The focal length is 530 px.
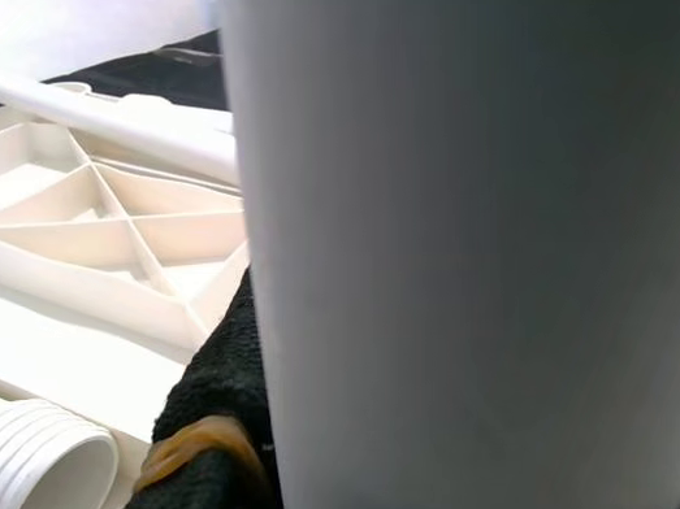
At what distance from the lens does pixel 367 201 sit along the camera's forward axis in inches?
1.89

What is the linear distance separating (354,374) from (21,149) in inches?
19.24

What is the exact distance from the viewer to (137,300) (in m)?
0.283

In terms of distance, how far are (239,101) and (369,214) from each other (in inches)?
0.69

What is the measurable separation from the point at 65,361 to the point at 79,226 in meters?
0.097

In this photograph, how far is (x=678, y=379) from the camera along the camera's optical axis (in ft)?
0.178

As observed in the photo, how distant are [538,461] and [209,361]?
0.138 feet

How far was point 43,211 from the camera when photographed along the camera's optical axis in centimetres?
36.4

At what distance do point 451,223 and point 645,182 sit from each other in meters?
0.017

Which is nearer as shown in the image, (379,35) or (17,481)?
(379,35)

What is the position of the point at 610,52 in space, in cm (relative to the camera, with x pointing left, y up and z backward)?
(-2.1, 1.5, -3.8)

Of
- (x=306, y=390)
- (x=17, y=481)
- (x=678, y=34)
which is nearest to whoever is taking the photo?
(x=678, y=34)

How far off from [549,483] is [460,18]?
5.1cm

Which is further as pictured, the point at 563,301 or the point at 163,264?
the point at 163,264

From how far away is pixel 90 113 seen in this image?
443 mm

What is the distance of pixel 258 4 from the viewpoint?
1.76 inches

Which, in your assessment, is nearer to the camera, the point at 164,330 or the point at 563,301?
the point at 563,301

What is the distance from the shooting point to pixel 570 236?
1.79 inches

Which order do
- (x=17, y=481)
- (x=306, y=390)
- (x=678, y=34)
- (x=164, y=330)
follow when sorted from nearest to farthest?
(x=678, y=34)
(x=306, y=390)
(x=17, y=481)
(x=164, y=330)

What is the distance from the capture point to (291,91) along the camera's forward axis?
0.047 m

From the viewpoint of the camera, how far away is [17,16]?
644 mm

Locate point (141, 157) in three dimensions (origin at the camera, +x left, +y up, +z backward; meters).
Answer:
(0.160, 0.079, -0.432)

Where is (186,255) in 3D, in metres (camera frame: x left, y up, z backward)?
(0.093, 0.000, -0.329)
